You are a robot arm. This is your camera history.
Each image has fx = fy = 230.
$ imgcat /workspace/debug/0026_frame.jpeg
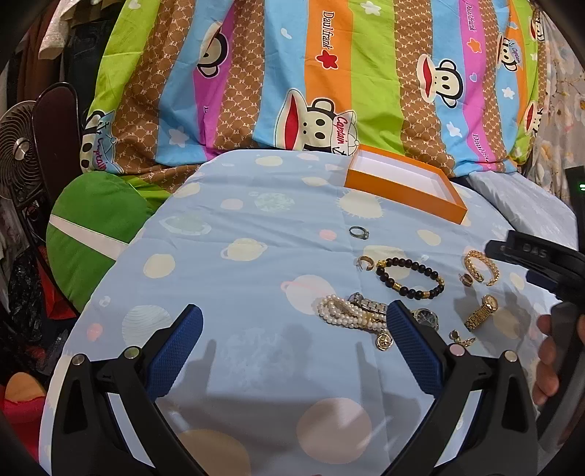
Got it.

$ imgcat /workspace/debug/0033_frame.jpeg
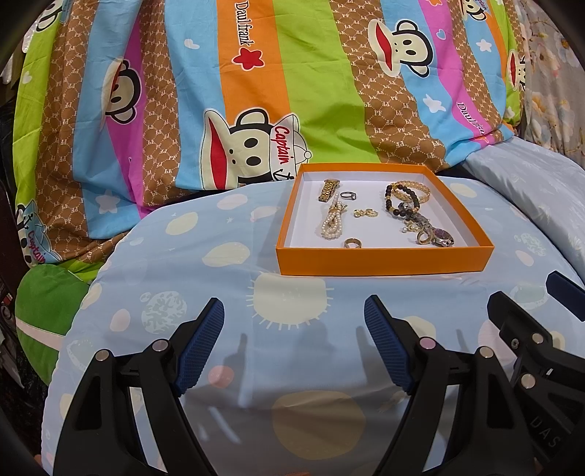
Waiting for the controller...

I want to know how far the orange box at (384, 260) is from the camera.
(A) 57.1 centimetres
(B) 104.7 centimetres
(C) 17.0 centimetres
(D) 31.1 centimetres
C
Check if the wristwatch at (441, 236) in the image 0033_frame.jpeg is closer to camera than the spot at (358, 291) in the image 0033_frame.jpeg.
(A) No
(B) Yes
A
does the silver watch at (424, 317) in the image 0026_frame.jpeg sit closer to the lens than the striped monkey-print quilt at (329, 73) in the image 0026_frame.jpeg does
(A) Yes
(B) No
A
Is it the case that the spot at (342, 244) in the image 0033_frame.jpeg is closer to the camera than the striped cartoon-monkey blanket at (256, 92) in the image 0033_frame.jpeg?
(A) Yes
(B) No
A
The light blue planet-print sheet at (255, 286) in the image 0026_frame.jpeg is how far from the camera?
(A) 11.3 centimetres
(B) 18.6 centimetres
B
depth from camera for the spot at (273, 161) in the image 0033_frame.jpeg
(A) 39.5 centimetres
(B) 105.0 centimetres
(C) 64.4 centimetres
A
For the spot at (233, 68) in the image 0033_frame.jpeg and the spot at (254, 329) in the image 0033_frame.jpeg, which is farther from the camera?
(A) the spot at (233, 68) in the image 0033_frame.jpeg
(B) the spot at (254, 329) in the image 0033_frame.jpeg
A
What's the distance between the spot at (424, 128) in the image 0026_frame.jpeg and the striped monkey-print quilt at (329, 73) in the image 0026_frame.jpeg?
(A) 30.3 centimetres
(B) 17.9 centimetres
A
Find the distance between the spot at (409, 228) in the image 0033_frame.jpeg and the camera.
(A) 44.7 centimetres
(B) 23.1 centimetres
B
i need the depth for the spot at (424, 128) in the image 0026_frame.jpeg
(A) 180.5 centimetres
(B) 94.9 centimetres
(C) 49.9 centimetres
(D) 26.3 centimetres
C
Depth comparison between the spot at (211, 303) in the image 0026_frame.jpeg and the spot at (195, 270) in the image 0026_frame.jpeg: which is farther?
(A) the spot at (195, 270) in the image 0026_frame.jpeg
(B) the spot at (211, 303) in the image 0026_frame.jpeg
A
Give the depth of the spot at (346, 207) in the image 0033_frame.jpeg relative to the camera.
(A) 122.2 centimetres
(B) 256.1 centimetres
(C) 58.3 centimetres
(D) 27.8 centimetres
D
